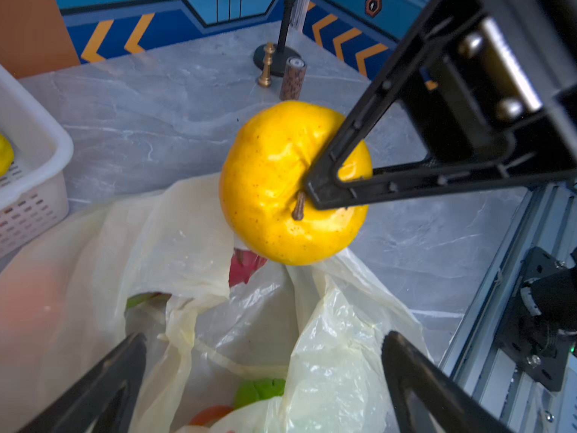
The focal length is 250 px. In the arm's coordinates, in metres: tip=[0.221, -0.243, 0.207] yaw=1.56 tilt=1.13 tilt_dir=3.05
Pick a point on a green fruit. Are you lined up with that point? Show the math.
Green fruit: at (258, 387)
Spot straight below the gripper: (231, 385)
Offset right in the picture: about 0.024 m
Offset up in the picture: about -0.003 m
Picture right, in the arm's axes = (cos(yaw), sin(yaw)) = (cos(1.56), sin(1.56)) = (0.011, 1.000)
Picture up, in the arm's axes = (-sin(yaw), cos(yaw)) = (-1.000, 0.011)
Move = offset right * picture right + offset up * picture up = 0.024 * (0.011, 1.000) + (-0.003) * (-1.000, 0.011) = (0.003, 0.024) m
Target = tip + move = (0.221, -0.243) + (0.003, 0.024) = (0.224, -0.219) m
Distance to move = sqrt(0.003^2 + 0.024^2) = 0.024 m
Lined up (within 0.02 m)? 0.024 >= 0.02, so no
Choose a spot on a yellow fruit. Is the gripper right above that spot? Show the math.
Yellow fruit: at (280, 184)
Spot straight below the gripper: (231, 385)
Offset right in the picture: about 0.001 m
Offset up in the picture: about 0.054 m
Picture right, in the arm's axes = (cos(yaw), sin(yaw)) = (cos(1.56), sin(1.56)) = (0.011, 1.000)
Picture up, in the arm's axes = (-sin(yaw), cos(yaw)) = (-1.000, 0.011)
Move = offset right * picture right + offset up * picture up = 0.001 * (0.011, 1.000) + 0.054 * (-1.000, 0.011) = (-0.054, 0.002) m
Target = tip + move = (0.221, -0.243) + (-0.054, 0.002) = (0.167, -0.241) m
Distance to move = sqrt((-0.054)^2 + 0.002^2) = 0.054 m
Lined up (within 0.02 m)? 0.054 >= 0.02, so no
